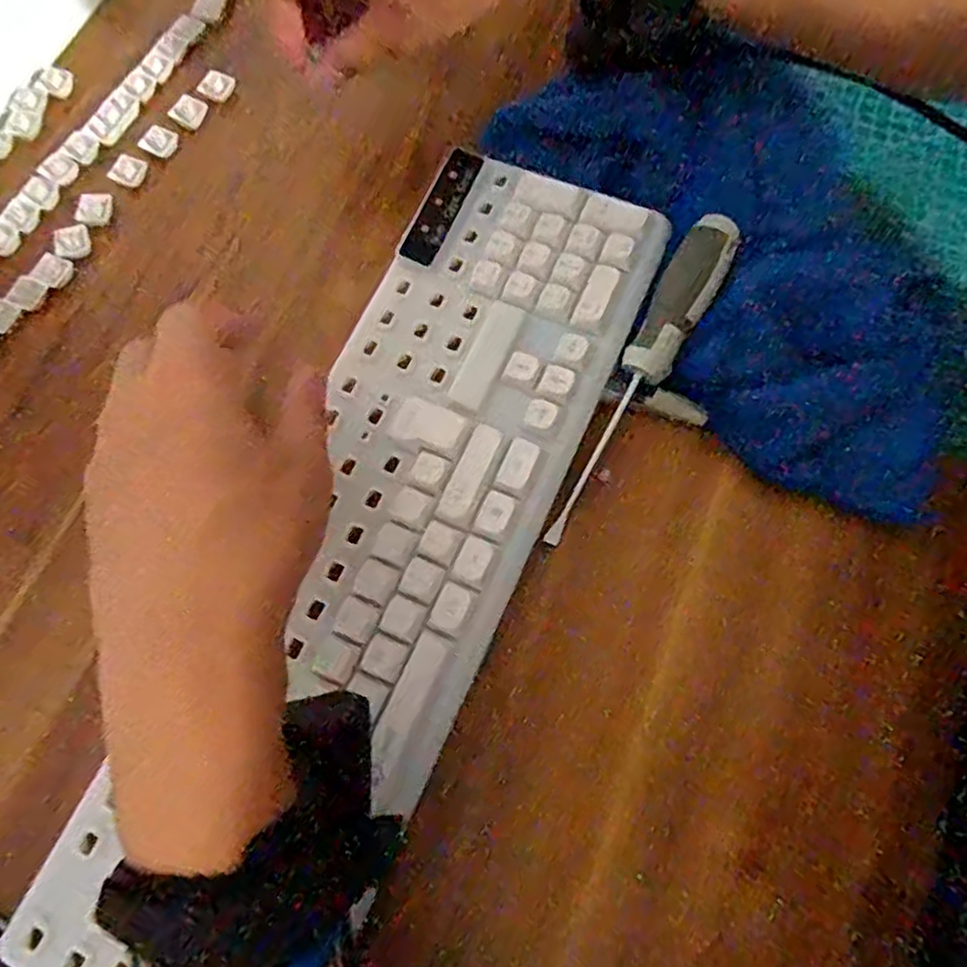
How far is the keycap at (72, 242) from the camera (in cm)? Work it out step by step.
Endpoints: (52, 243), (91, 243)
Actual size ≈ 2.2 cm
Apparent size = 91 − 52 = 39 px
Focal length ≈ 670 px
Distance = focal length × actual size / apparent size = 670 × 2.2 / 39 = 37.8 cm
